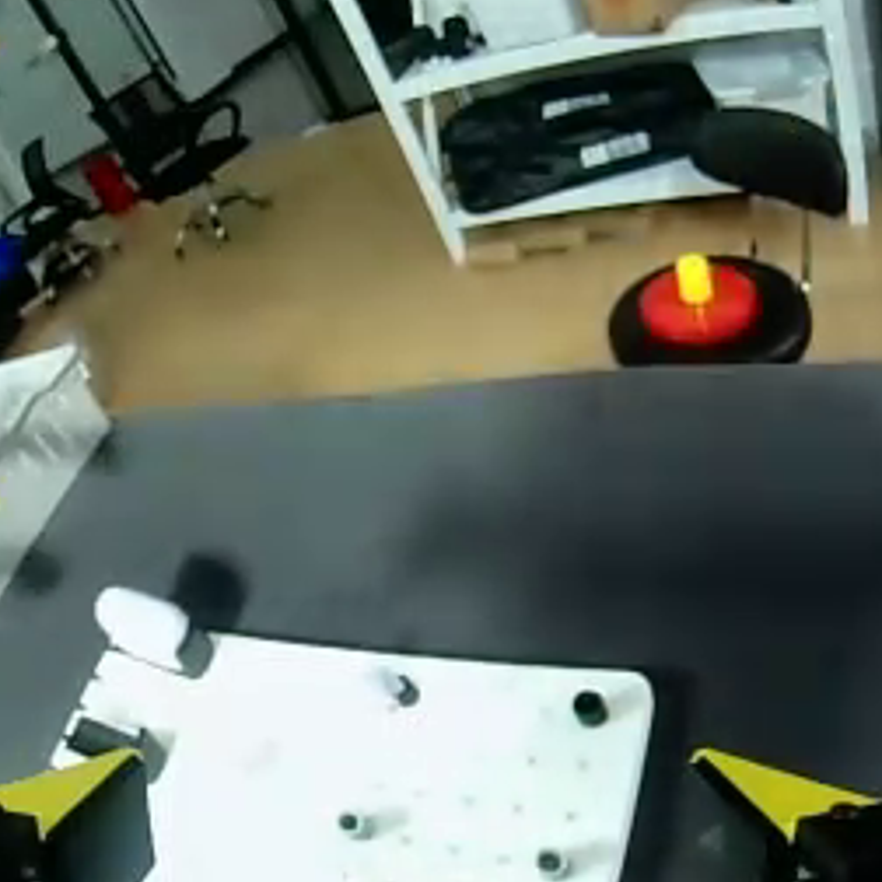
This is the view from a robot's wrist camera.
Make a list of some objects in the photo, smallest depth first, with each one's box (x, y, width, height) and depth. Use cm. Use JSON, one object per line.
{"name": "black office chair", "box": [609, 108, 241, 260], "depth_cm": 89.0}
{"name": "black bag", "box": [441, 60, 273, 154], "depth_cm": 177.4}
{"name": "cardboard box", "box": [466, 206, 192, 64], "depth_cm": 193.6}
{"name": "black office chair", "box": [98, 74, 172, 185], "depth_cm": 295.6}
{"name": "black office chair", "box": [0, 140, 102, 158], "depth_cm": 341.9}

